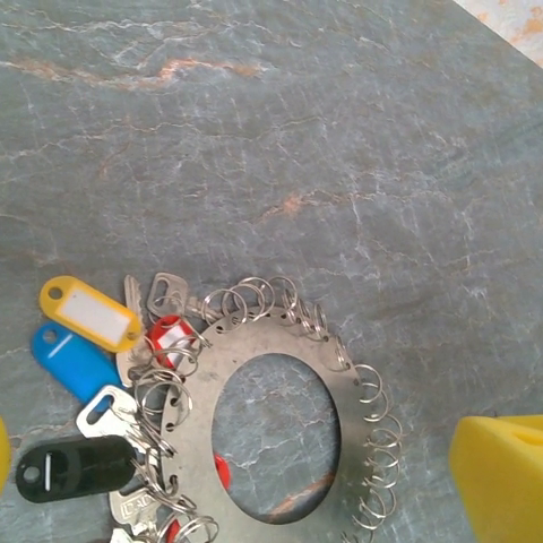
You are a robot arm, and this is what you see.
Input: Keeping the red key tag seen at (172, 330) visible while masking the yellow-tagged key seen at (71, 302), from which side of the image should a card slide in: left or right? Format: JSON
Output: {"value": "left"}
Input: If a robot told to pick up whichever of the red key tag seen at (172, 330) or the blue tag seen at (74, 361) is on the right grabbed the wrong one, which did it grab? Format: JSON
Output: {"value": "the blue tag"}
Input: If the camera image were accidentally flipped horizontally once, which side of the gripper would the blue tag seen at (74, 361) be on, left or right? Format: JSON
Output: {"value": "right"}
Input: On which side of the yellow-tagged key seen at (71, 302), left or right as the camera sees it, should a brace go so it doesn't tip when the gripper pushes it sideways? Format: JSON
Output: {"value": "left"}
